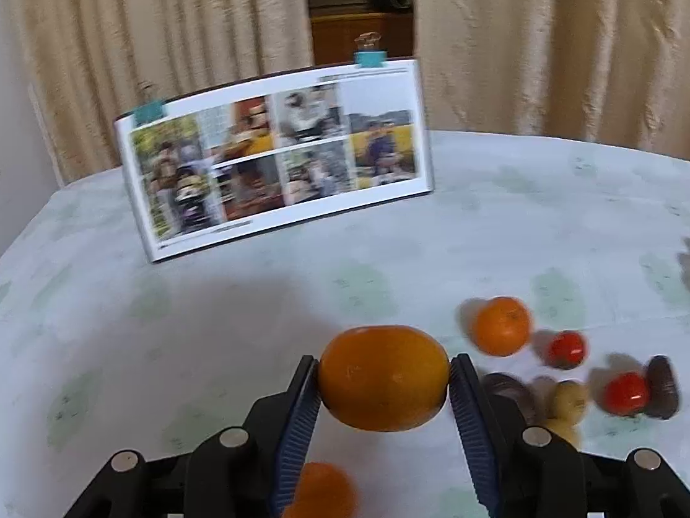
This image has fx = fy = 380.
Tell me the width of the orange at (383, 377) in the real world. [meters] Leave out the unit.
0.038
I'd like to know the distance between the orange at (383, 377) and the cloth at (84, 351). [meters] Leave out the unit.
0.282
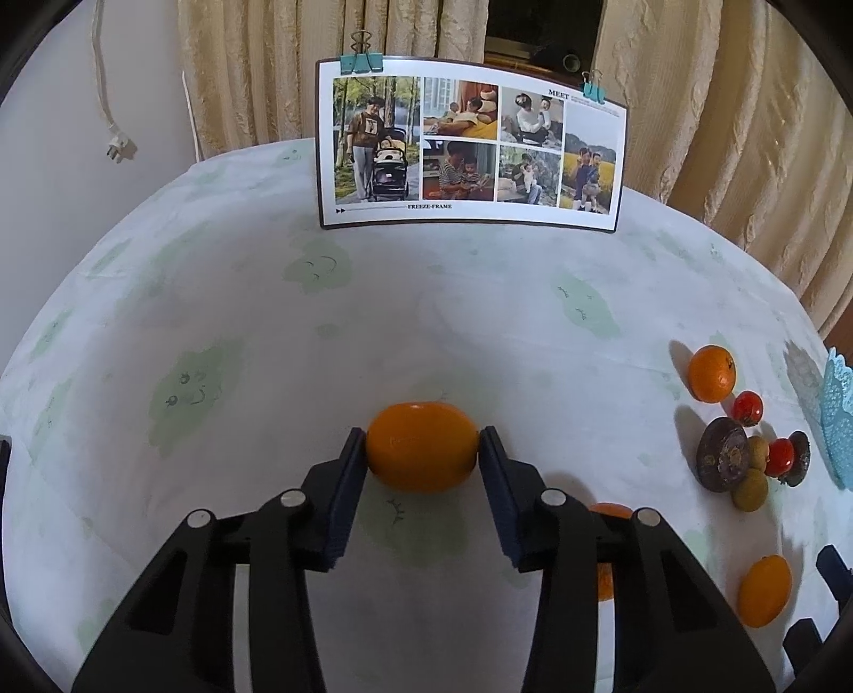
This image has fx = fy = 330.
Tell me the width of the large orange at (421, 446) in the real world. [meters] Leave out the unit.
0.038
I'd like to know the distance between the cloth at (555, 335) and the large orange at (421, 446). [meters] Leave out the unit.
0.121
